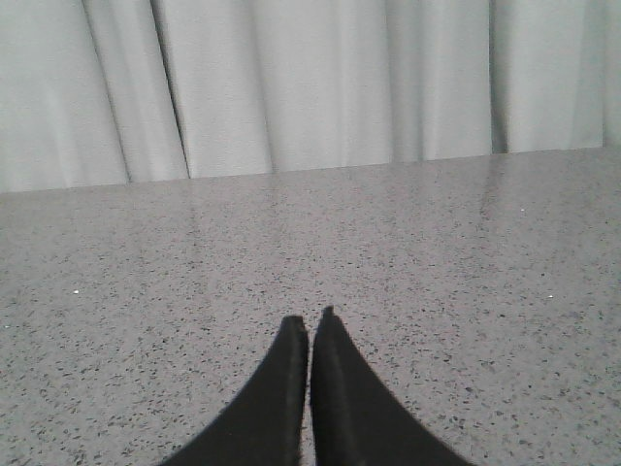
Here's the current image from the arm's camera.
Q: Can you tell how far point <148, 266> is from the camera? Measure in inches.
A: 14.9
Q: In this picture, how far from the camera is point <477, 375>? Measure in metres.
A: 0.243
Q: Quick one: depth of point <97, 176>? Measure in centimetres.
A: 58.9
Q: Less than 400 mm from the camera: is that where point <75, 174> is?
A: no
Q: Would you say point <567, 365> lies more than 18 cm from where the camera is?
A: yes
